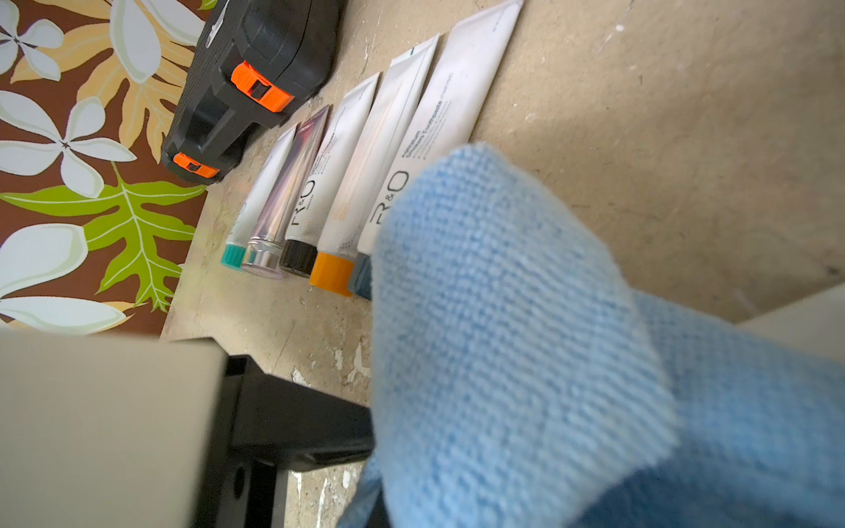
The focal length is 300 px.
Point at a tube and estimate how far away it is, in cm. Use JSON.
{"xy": [318, 191], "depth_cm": 21.3}
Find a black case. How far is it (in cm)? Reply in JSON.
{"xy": [280, 35], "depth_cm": 26.0}
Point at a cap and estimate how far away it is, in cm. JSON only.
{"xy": [332, 268], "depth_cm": 17.1}
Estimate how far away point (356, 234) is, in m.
0.17
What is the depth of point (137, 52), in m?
0.50
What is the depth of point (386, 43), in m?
0.25
